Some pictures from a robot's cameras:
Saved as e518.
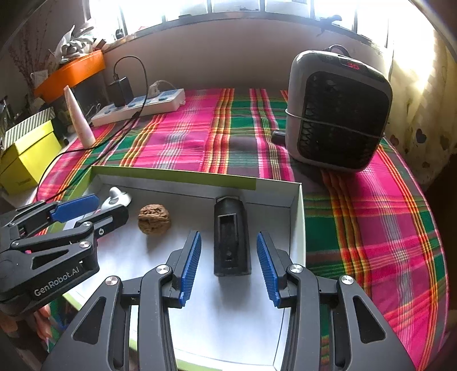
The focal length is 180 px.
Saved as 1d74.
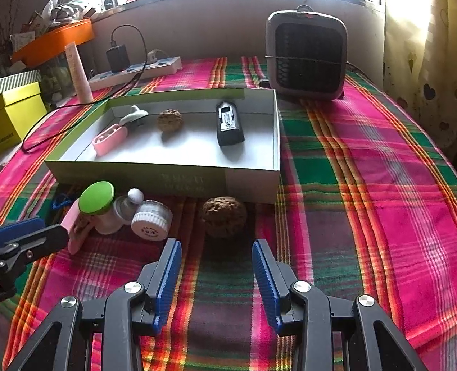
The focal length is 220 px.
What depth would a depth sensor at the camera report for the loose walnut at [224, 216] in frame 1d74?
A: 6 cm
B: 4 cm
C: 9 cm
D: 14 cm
D: 14 cm
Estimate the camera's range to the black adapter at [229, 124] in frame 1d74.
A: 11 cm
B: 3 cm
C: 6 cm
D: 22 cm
D: 22 cm
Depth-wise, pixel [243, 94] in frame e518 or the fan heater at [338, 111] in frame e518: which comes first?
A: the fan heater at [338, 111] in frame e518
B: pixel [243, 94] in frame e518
A: the fan heater at [338, 111] in frame e518
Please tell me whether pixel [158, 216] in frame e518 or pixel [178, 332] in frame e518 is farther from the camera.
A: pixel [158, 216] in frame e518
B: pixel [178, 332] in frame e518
A: pixel [158, 216] in frame e518
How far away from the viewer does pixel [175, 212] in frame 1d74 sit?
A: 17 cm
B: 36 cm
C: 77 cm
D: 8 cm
A: 17 cm
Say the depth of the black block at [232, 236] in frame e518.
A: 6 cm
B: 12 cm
B: 12 cm
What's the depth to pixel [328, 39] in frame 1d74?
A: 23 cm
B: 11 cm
A: 23 cm
